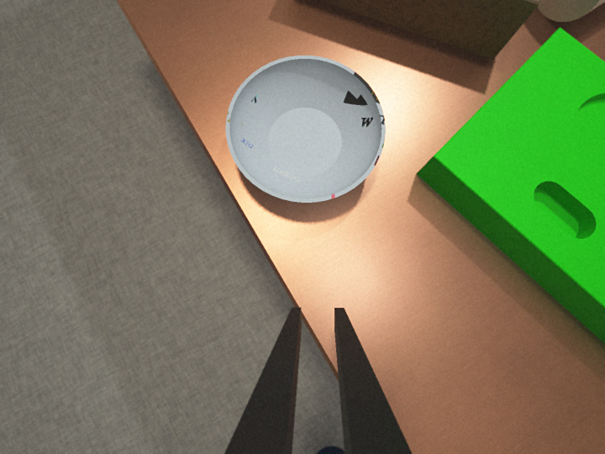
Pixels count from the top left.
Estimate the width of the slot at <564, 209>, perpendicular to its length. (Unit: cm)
1.7 cm

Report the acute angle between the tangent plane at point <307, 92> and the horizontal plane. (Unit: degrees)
35 deg

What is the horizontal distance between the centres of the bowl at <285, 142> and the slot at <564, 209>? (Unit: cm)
13.5 cm

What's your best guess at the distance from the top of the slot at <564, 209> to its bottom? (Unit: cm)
1.0 cm

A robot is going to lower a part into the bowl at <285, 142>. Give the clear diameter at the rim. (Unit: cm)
7.9 cm

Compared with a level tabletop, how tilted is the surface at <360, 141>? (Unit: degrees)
38 deg

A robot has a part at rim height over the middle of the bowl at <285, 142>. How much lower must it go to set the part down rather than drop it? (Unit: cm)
1.8 cm

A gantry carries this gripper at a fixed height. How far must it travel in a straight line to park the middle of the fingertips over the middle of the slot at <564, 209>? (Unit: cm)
13.3 cm

